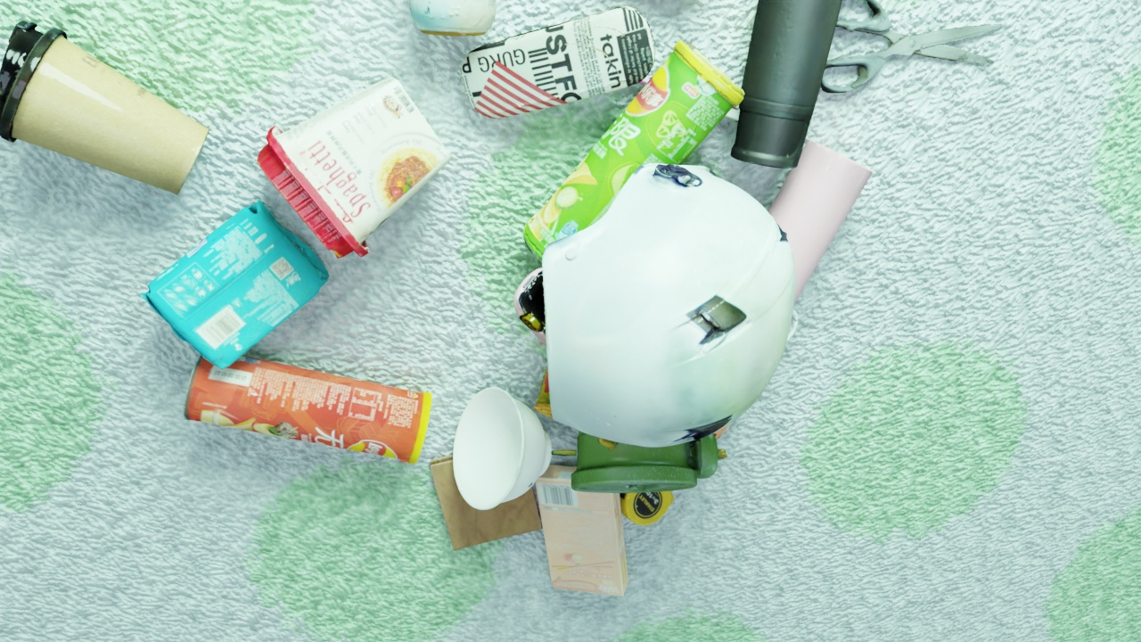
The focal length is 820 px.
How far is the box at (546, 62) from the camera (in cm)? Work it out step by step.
Edge pixels: (466, 88), (651, 38)
True span parallel to the image plane ≈ 15.7 cm
Span in pixels = √((651 − 466)² + (88 − 38)²) = 192 px
Distance from the camera = focal length × true span / span in pixels = 820 × 15.7 / 192 = 67.1 cm
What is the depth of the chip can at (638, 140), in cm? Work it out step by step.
Edge pixels: (708, 60), (537, 256)
True span parallel to the image plane ≈ 22.4 cm
Span in pixels = √((708 − 537)² + (256 − 60)²) = 260 px
Distance from the camera = focal length × true span / span in pixels = 820 × 22.4 / 260 = 70.6 cm
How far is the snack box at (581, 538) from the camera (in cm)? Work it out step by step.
Edge pixels: (570, 466), (588, 593)
True span parallel to the image plane ≈ 13.9 cm
Span in pixels = √((588 − 570)² + (593 − 466)²) = 128 px
Distance from the camera = focal length × true span / span in pixels = 820 × 13.9 / 128 = 89.0 cm
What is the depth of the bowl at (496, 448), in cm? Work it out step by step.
Edge pixels: (491, 386), (491, 508)
True span parallel to the image plane ≈ 12.1 cm
Span in pixels = 508 − 386 = 122 px
Distance from the camera = focal length × true span / span in pixels = 820 × 12.1 / 122 = 81.3 cm
